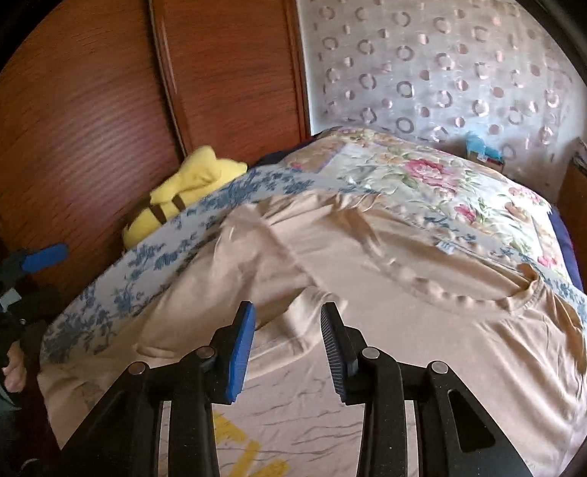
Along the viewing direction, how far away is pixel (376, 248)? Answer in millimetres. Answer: 221 mm.
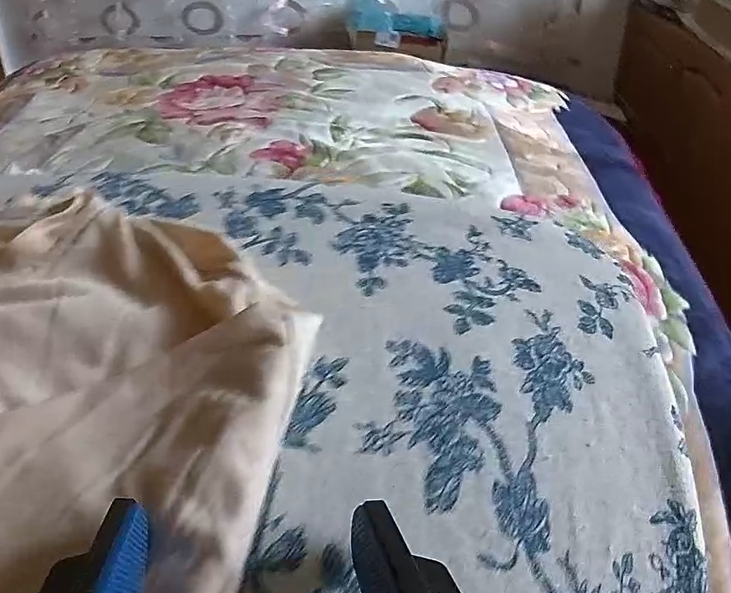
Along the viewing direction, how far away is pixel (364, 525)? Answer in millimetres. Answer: 101 mm.
